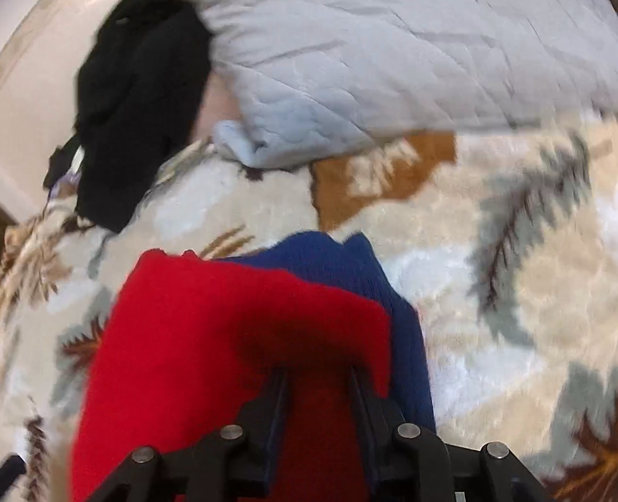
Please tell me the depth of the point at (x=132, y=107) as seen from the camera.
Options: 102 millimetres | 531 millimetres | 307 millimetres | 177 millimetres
307 millimetres
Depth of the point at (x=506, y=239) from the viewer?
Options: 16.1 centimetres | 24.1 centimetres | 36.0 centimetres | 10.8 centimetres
16.1 centimetres
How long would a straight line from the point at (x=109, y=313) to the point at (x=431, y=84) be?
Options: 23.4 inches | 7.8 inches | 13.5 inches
13.5 inches
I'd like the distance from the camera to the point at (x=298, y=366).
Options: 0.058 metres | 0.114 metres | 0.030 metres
0.114 metres
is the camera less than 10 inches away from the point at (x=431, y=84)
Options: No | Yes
Yes
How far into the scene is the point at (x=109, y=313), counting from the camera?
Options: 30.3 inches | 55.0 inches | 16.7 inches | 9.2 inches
9.2 inches
